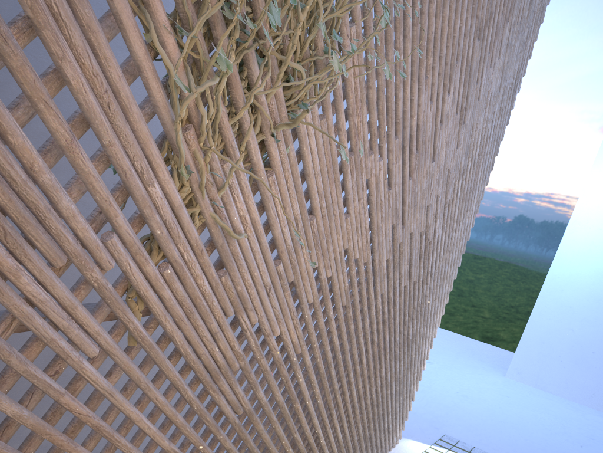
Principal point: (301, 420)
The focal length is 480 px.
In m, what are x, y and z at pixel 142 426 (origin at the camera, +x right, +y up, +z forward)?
(-0.44, -0.01, 1.33)

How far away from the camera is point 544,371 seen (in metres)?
8.24

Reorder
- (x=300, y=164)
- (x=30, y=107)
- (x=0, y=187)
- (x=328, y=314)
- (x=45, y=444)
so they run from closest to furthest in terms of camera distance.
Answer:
1. (x=0, y=187)
2. (x=30, y=107)
3. (x=328, y=314)
4. (x=45, y=444)
5. (x=300, y=164)

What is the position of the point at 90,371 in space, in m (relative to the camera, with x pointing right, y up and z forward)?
(-0.48, 0.11, 1.09)

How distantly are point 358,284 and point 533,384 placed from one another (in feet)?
22.7

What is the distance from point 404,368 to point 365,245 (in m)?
1.88

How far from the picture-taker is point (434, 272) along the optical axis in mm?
3690

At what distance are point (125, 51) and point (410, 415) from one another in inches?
178

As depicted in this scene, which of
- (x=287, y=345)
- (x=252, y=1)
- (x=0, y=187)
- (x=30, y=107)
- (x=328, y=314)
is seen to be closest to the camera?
(x=0, y=187)

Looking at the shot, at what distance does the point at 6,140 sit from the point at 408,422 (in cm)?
521

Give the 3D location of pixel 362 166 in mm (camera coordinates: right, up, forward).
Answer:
(241, 1008, 1913)

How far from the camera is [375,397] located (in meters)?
3.74

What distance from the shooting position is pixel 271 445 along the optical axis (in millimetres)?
2151

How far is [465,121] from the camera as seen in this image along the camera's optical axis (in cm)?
289

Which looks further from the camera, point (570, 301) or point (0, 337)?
point (570, 301)

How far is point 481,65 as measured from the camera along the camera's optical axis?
2.75m

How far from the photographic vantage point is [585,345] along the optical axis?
25.6ft

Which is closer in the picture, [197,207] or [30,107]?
[30,107]

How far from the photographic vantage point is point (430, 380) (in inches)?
293

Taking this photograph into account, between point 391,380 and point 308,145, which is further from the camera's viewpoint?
point 391,380

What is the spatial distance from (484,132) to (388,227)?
1.70 meters

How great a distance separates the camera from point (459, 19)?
7.24 ft

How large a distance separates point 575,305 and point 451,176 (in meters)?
5.82
